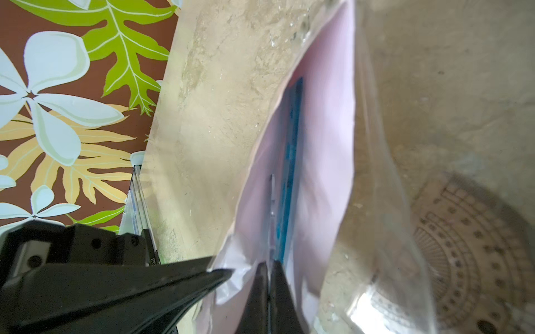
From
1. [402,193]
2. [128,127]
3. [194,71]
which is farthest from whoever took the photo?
[128,127]

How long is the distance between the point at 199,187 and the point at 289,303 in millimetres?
218

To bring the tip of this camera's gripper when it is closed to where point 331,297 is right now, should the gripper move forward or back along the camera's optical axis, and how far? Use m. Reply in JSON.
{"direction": "forward", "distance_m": 0.027}

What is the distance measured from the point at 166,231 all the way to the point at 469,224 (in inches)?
14.88

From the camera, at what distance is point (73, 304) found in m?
0.07

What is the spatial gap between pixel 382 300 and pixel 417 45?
13.1cm

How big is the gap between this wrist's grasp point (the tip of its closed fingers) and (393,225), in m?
0.07

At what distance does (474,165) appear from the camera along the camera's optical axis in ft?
0.27

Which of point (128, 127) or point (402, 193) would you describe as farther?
point (128, 127)

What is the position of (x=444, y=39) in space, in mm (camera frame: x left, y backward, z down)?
(-89, -94, -59)

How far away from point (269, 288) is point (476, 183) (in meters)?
0.10

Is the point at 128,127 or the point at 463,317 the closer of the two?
the point at 463,317

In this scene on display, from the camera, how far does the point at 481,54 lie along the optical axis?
8.5 centimetres

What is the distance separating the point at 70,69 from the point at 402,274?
57.2 cm

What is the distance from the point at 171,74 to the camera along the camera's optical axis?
0.38 metres

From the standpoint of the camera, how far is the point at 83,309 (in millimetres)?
75

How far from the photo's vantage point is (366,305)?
10.8 cm

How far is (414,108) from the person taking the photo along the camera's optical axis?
0.10 metres

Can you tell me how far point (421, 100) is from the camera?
0.10 metres

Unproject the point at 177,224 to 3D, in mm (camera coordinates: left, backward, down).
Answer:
(141, -301, 86)

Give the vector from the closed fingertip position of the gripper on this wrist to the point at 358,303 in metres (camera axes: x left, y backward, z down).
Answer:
(-0.054, -0.016, 0.025)

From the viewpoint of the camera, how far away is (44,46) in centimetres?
33.2

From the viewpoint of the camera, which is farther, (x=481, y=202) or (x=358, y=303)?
(x=358, y=303)

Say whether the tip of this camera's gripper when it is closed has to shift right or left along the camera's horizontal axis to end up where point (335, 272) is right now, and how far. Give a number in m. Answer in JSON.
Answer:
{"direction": "right", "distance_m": 0.045}

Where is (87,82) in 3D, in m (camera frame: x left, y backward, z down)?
(0.369, -0.387, -0.162)

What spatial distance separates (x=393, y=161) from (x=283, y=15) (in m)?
0.15

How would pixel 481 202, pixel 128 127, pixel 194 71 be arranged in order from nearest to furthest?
1. pixel 481 202
2. pixel 194 71
3. pixel 128 127
